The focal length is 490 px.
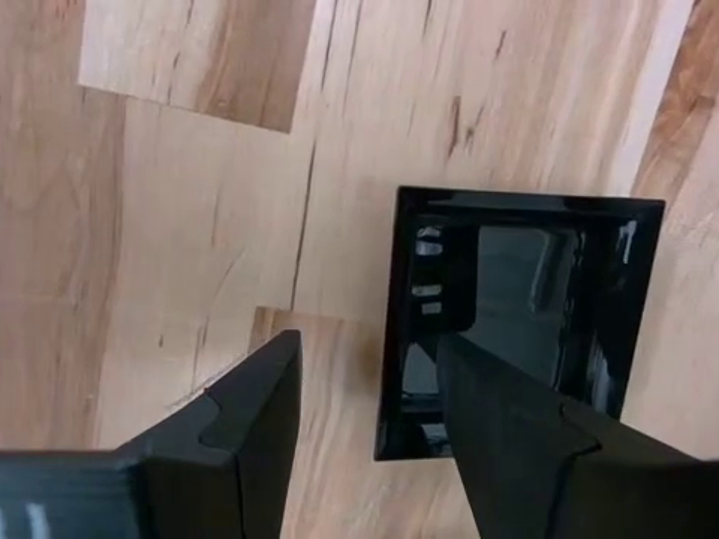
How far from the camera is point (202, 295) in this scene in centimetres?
10.9

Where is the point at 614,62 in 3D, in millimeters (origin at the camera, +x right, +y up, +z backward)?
(61, 50, -119)

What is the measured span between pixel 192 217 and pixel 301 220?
0.079ft

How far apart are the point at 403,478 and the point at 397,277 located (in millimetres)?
61

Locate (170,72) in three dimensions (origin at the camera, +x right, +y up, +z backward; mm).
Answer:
(-39, 40, -97)

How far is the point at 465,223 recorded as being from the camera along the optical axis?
10.4 cm

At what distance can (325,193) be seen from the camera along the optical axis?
0.361 feet

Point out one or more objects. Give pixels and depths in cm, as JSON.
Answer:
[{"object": "square plate", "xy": [519, 324], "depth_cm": 11.3}]

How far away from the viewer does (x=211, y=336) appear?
11.1 cm

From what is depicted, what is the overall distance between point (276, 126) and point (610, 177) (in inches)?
3.32

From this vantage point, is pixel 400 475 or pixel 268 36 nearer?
pixel 268 36

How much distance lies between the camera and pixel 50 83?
0.093m

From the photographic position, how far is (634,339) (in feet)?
0.378

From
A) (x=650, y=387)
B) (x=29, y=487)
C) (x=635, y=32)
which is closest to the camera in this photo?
(x=29, y=487)

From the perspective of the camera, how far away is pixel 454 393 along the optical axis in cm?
9.5

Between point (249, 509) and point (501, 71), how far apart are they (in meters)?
0.103

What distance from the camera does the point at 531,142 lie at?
0.389 feet

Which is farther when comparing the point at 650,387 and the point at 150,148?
the point at 650,387
